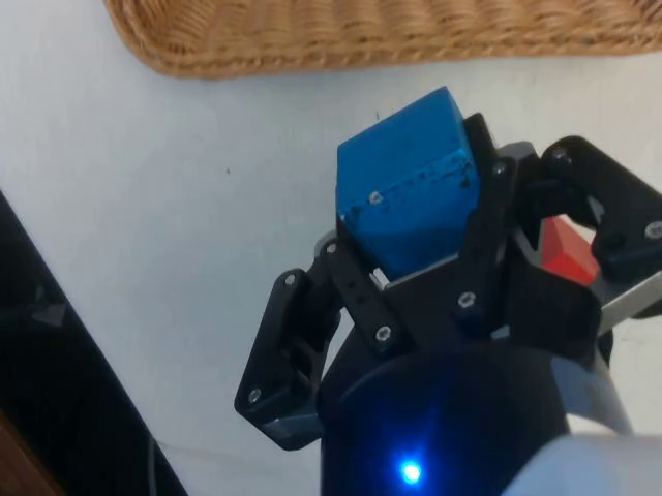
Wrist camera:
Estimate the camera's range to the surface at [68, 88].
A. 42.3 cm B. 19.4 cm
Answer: A.
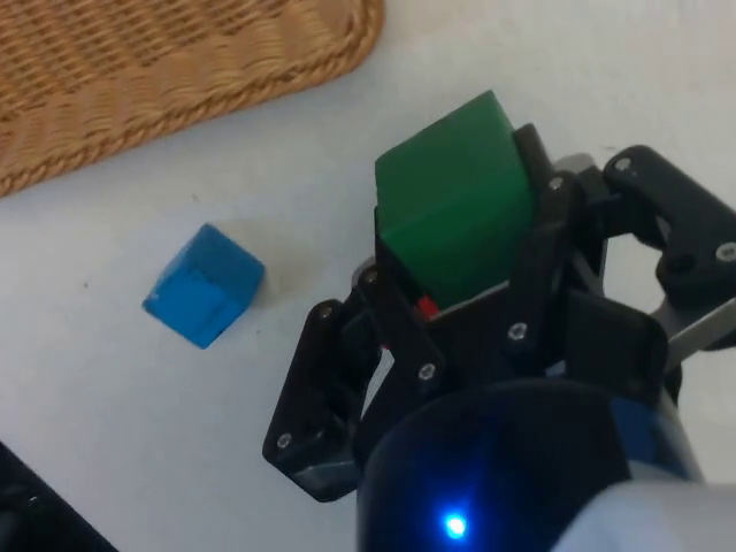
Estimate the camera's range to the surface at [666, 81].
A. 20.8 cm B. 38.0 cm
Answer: B.
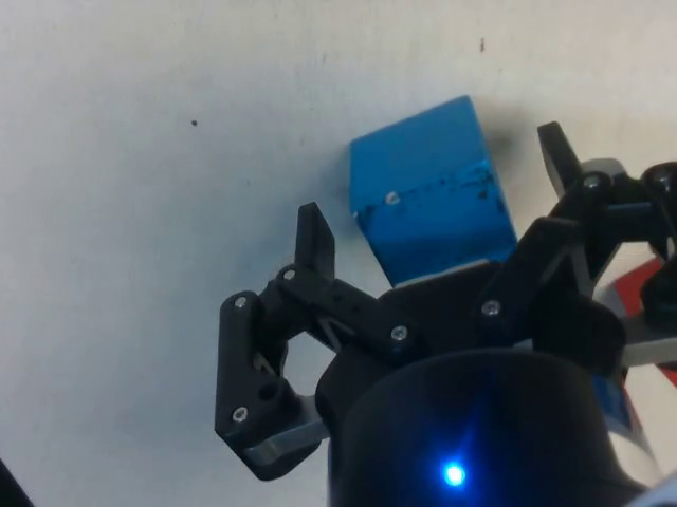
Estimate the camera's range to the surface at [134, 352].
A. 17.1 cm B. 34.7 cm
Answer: B.
